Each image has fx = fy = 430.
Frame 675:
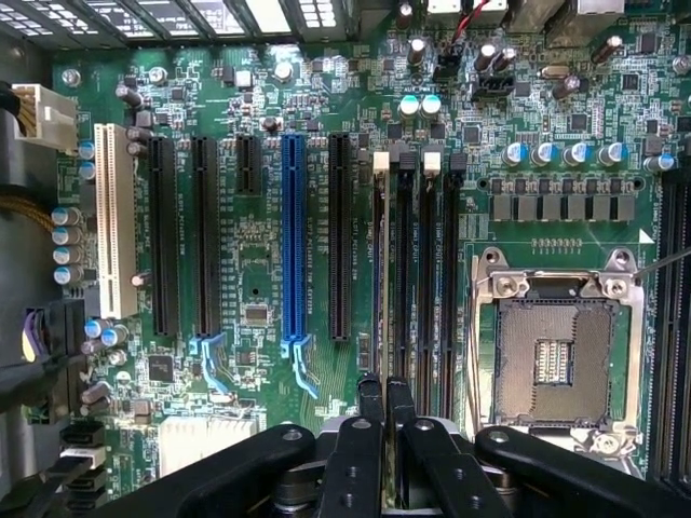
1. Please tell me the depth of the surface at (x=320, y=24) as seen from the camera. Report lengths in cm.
17.2
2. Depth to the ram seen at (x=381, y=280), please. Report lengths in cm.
18.9
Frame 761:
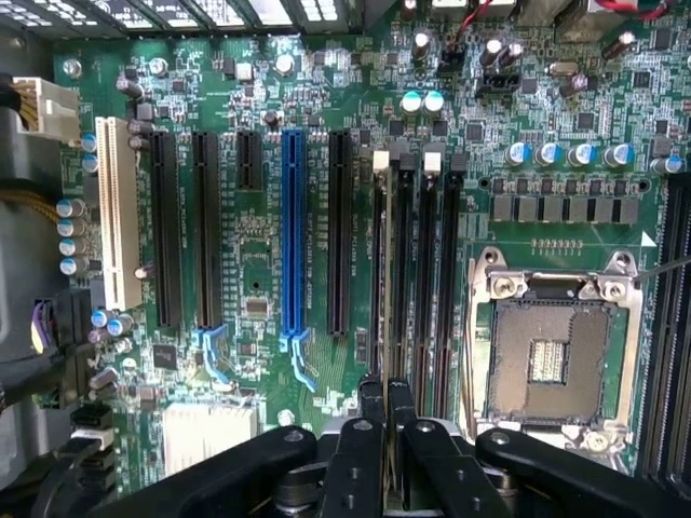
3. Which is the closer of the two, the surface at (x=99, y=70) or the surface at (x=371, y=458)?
surface at (x=371, y=458)
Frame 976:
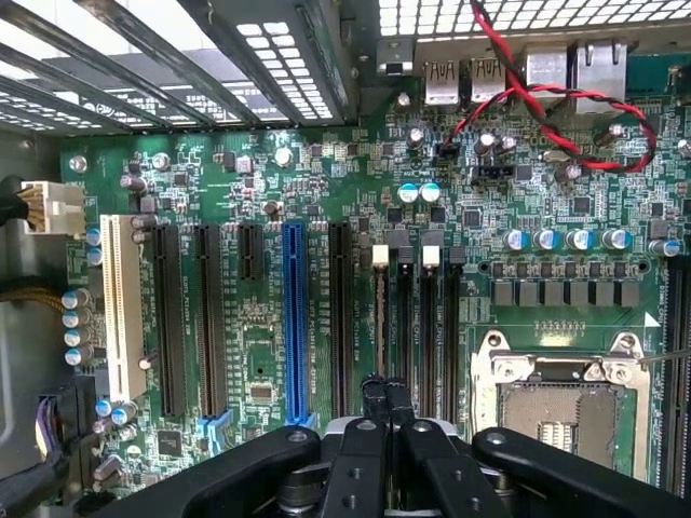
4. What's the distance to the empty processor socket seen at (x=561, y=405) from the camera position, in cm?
18.5
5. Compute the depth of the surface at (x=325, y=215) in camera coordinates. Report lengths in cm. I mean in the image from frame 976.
19.2
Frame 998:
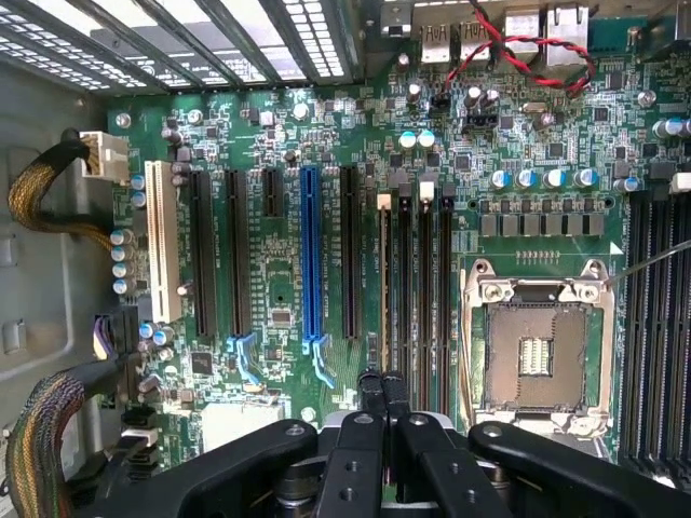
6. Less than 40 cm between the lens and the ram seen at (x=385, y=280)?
yes
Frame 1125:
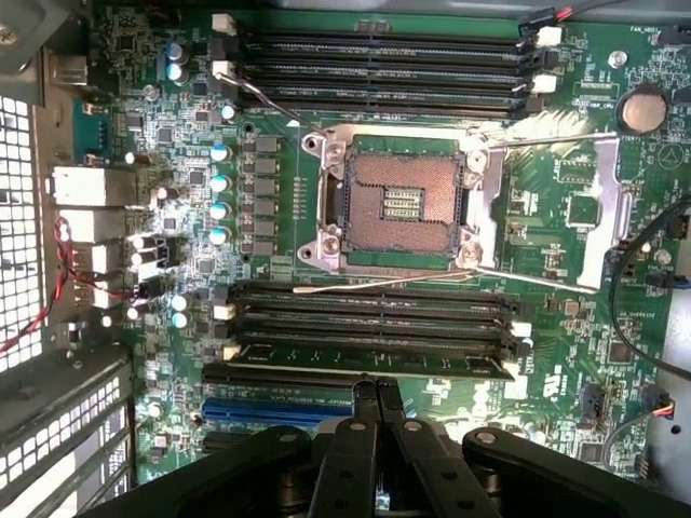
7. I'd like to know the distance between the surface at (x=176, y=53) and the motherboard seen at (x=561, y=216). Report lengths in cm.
20.6
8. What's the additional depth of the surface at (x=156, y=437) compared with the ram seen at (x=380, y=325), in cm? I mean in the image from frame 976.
3.9
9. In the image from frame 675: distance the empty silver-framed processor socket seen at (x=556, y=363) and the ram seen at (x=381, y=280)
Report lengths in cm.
8.7
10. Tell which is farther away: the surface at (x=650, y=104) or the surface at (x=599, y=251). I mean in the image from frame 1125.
surface at (x=650, y=104)
